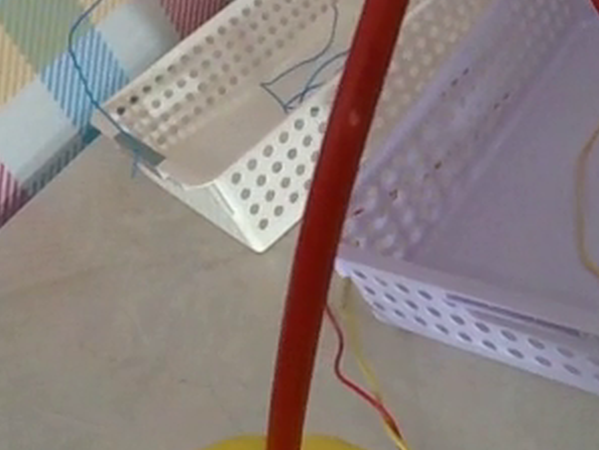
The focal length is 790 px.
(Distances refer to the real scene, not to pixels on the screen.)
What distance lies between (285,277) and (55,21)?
444mm

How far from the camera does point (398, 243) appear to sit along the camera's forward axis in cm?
49.6

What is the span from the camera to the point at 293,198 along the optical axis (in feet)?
1.887

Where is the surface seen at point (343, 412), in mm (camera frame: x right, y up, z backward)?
(25, -106, -457)

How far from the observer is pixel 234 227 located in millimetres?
568

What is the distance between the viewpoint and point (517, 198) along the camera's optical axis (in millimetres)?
515

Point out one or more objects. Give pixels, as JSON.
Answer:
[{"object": "red cable", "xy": [329, 204]}]

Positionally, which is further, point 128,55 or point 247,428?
point 128,55

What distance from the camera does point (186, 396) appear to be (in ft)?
1.687

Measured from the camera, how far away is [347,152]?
0.070 metres

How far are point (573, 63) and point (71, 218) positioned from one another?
45.3 cm

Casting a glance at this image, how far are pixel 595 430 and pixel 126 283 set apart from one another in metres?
0.369

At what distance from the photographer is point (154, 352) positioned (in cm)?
55.7

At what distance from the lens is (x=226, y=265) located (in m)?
0.589

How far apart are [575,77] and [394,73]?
13.1cm

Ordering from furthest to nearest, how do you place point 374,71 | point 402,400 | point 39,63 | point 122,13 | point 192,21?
point 192,21 → point 122,13 → point 39,63 → point 402,400 → point 374,71

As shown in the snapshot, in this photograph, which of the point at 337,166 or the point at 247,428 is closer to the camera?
the point at 337,166

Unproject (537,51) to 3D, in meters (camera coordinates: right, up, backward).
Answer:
(0.174, 0.128, -0.582)
